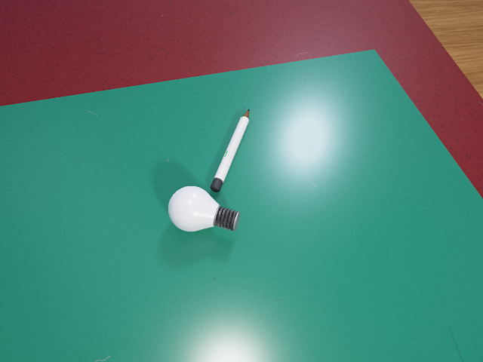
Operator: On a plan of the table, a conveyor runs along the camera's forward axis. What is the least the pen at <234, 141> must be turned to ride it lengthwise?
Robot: approx. 17 deg
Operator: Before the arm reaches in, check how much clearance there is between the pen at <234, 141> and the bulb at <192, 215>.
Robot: approx. 1.5 centimeters
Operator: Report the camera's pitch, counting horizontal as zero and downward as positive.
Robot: approx. 55 deg
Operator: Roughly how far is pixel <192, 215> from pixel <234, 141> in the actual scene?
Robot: approx. 9.7 centimeters
